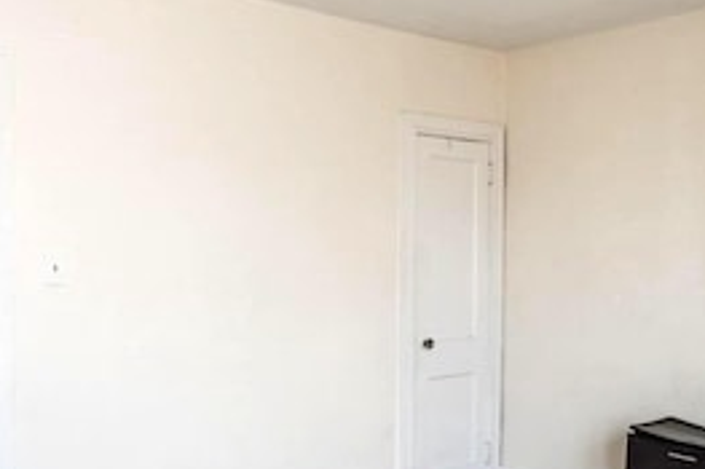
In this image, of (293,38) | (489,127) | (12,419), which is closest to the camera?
(12,419)

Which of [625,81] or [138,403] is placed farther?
[625,81]

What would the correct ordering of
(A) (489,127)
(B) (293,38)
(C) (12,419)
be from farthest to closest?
(A) (489,127) > (B) (293,38) > (C) (12,419)

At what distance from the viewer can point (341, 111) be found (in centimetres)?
395

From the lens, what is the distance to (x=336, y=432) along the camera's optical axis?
12.9ft

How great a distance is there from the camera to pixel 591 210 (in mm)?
4396

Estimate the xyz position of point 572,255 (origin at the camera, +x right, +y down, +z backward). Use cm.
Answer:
(114, 12, -447)

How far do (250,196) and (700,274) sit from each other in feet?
6.97

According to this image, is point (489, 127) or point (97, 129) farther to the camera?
point (489, 127)

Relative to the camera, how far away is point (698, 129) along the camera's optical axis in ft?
13.1

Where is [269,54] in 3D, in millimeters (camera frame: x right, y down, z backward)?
(-376, -785, -3677)

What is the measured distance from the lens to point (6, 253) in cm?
282

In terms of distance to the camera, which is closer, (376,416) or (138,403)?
(138,403)

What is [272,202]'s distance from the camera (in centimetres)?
367

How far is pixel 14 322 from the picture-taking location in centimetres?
284

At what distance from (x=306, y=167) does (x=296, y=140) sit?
0.44 ft

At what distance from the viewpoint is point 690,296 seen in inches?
159

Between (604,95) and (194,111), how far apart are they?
7.05 feet

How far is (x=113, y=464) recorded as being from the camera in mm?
3116

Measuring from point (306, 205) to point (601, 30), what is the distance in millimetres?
1779

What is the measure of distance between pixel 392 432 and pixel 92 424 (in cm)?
165

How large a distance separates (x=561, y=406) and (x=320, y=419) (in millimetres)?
1407

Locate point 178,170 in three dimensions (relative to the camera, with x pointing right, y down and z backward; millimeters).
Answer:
(-714, -257, -3343)
